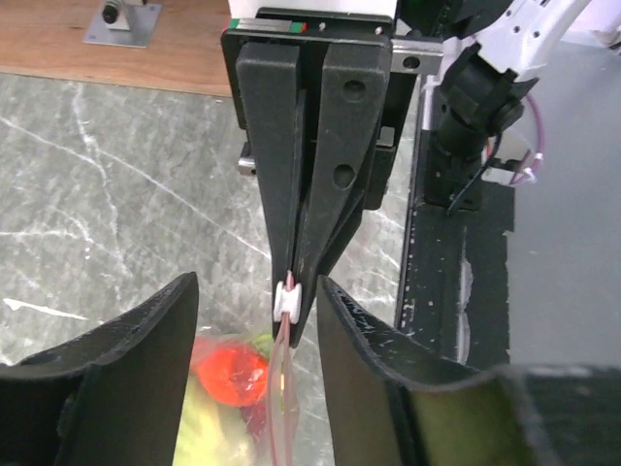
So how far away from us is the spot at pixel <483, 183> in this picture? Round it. around 56cm
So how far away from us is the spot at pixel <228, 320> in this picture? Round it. around 45cm
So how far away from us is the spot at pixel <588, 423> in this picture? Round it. around 3cm
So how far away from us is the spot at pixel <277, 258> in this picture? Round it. around 18cm
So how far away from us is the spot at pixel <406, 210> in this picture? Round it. around 54cm
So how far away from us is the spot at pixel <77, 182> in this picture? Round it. around 51cm
